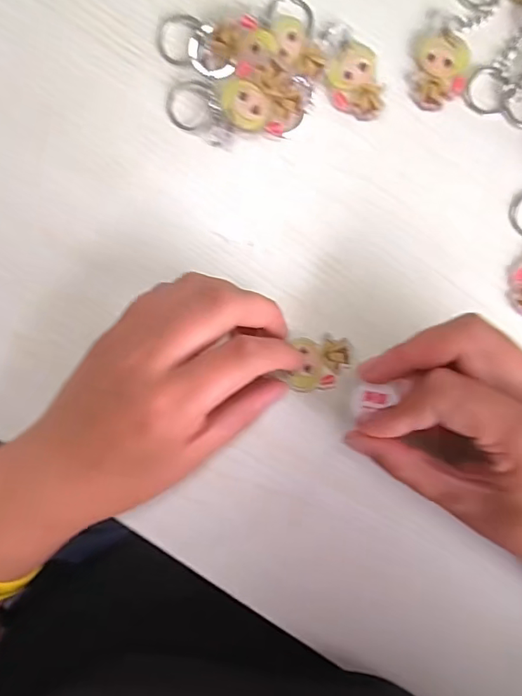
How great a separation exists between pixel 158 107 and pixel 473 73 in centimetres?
16.7

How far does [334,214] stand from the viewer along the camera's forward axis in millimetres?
268

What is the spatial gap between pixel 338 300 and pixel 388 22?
150 mm

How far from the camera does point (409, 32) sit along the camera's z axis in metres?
0.264

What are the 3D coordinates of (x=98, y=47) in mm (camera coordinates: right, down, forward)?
(-86, -159, 264)

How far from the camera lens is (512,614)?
254 mm

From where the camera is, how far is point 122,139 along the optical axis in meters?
0.262

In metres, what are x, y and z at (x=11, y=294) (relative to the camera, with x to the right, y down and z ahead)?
(-0.131, -0.028, 0.262)

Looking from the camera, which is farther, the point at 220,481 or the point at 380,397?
the point at 220,481

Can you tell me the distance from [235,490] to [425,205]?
0.598 ft

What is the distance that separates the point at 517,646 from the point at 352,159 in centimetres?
26.8

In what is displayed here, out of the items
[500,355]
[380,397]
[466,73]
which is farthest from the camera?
[466,73]

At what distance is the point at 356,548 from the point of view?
0.255m

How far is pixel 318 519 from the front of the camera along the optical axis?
25.7cm

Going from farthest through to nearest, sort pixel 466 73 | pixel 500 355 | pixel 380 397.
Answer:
pixel 466 73 → pixel 380 397 → pixel 500 355

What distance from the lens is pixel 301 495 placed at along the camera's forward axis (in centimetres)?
25.9

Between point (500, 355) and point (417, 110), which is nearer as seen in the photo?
point (500, 355)

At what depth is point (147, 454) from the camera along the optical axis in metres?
0.210

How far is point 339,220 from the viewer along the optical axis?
0.881 ft

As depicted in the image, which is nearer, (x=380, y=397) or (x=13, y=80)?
(x=380, y=397)

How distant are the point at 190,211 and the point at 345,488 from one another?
0.540ft

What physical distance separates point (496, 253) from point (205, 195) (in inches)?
6.20

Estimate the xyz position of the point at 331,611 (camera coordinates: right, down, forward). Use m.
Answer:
(0.037, 0.137, 0.259)
